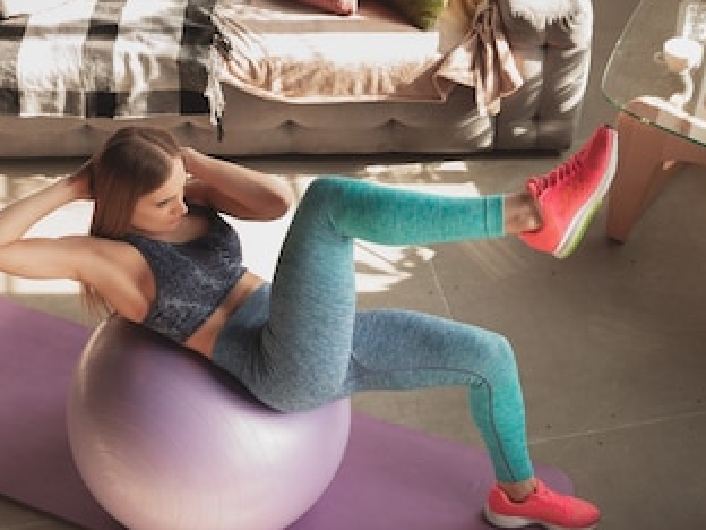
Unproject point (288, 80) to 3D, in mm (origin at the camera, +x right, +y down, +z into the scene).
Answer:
(-191, -542, 3578)

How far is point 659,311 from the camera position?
133 inches

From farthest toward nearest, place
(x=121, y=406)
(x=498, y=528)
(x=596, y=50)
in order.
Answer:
(x=596, y=50)
(x=498, y=528)
(x=121, y=406)

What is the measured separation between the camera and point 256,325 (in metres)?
2.39

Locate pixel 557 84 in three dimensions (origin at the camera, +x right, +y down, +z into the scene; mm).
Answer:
(612, -538, 3681)

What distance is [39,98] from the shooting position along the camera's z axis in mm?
3498

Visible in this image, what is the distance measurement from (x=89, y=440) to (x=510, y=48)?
1806mm

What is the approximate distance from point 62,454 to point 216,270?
0.80 meters

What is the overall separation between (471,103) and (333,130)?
0.43 meters

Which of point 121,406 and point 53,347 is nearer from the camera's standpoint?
point 121,406

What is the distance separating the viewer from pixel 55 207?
2.30m

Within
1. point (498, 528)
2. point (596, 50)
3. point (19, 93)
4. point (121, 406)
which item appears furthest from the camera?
point (596, 50)

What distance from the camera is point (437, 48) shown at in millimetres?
3597

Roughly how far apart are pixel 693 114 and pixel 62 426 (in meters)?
1.77

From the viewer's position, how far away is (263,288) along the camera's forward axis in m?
2.49

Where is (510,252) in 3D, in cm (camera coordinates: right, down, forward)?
(46, -4, 356)

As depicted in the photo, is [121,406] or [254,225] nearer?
[121,406]

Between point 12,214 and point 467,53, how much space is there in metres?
1.70

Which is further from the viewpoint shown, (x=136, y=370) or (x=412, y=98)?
(x=412, y=98)

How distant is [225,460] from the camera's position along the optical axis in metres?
2.37

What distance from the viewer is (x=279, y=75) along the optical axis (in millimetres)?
3573

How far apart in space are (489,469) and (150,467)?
93 centimetres

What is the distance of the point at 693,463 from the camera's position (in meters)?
2.98
